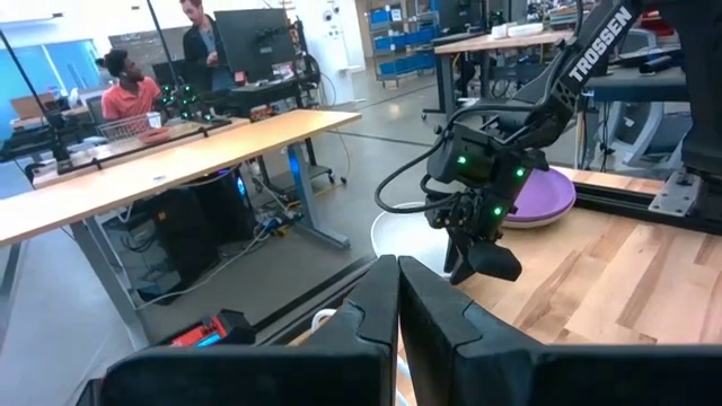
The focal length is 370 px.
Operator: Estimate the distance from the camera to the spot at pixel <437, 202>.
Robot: Somewhere near 0.49 m.
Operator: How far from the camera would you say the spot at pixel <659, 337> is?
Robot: Somewhere near 0.43 m.
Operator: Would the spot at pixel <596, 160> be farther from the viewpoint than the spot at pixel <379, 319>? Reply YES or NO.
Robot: YES
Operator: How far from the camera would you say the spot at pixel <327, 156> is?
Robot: About 4.06 m from the camera.
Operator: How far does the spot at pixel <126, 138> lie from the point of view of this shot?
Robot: I'd say 2.49 m.
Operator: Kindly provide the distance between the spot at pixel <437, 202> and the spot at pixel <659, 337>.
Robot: They're about 0.30 m apart.
